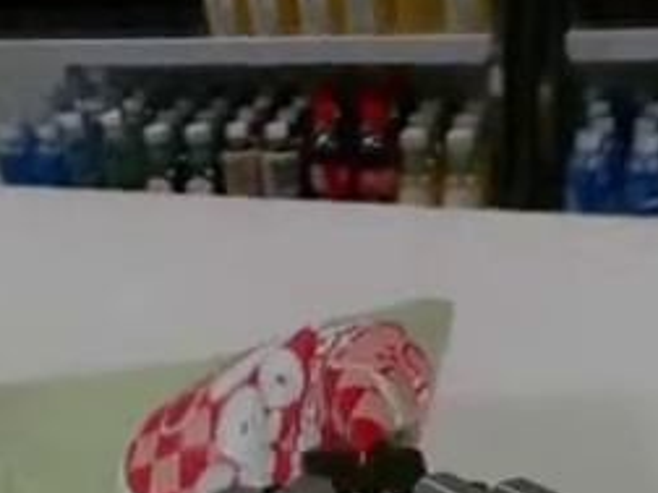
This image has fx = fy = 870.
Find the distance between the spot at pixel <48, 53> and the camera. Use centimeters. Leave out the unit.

141.7

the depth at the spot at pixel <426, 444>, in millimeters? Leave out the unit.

365

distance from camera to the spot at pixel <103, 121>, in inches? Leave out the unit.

57.5

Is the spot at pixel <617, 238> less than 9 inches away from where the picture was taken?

No.

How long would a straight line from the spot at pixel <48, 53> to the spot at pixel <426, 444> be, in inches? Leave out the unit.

48.4

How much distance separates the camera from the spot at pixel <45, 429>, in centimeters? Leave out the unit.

39.9

